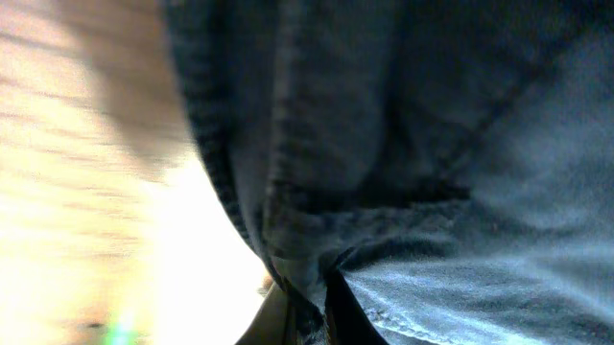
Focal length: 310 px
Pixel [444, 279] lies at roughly 99mm from the camera.
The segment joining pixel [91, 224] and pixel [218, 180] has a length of 35mm.
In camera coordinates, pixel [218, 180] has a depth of 63mm.
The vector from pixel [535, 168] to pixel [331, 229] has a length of 48mm.
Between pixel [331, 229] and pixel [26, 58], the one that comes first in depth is pixel [26, 58].
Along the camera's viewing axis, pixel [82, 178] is 62mm out.
